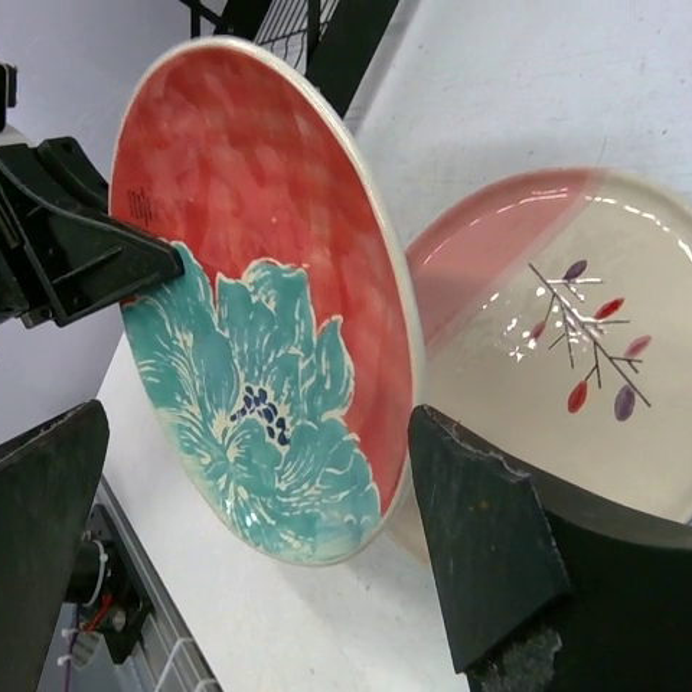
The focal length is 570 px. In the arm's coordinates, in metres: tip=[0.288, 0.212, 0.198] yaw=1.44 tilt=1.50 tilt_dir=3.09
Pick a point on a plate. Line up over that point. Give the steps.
Plate: at (277, 353)
Going straight down, the gripper lands at: (395, 468)
Offset right in the image ≈ -0.048 m
Offset up in the image ≈ 0.063 m
Image right, in the arm's axes = (cos(yaw), sin(yaw)) = (cos(1.44), sin(1.44)) = (0.130, 0.991)
Image up, in the arm's axes = (-sin(yaw), cos(yaw)) = (-0.991, 0.130)
Move = offset right · image right + offset up · image up = -0.048 · (0.130, 0.991) + 0.063 · (-0.991, 0.130) = (-0.069, -0.039) m
Goal = tip + move = (0.288, 0.212) + (-0.069, -0.039) = (0.219, 0.173) m
Distance to move = √((-0.069)² + (-0.039)²) = 0.079 m
Already lined up (within 0.02 m)? 0.079 ≥ 0.02, so no
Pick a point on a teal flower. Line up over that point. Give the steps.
Teal flower: at (248, 382)
Going straight down, the gripper lands at: (395, 468)
Offset right in the image ≈ -0.076 m
Offset up in the image ≈ 0.064 m
Image right, in the arm's axes = (cos(yaw), sin(yaw)) = (cos(1.44), sin(1.44)) = (0.130, 0.991)
Image up, in the arm's axes = (-sin(yaw), cos(yaw)) = (-0.991, 0.130)
Move = offset right · image right + offset up · image up = -0.076 · (0.130, 0.991) + 0.064 · (-0.991, 0.130) = (-0.073, -0.067) m
Goal = tip + move = (0.288, 0.212) + (-0.073, -0.067) = (0.215, 0.145) m
Distance to move = √((-0.073)² + (-0.067)²) = 0.099 m
Already lined up (within 0.02 m)? 0.099 ≥ 0.02, so no
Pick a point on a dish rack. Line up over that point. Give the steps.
Dish rack: at (329, 39)
Going straight down, the gripper lands at: (395, 468)
Offset right in the image ≈ -0.047 m
Offset up in the image ≈ 0.376 m
Image right, in the arm's axes = (cos(yaw), sin(yaw)) = (cos(1.44), sin(1.44)) = (0.130, 0.991)
Image up, in the arm's axes = (-sin(yaw), cos(yaw)) = (-0.991, 0.130)
Move = offset right · image right + offset up · image up = -0.047 · (0.130, 0.991) + 0.376 · (-0.991, 0.130) = (-0.379, 0.002) m
Goal = tip + move = (0.288, 0.212) + (-0.379, 0.002) = (-0.091, 0.214) m
Distance to move = √((-0.379)² + 0.002²) = 0.379 m
Already lined up (within 0.02 m)? 0.379 ≥ 0.02, so no
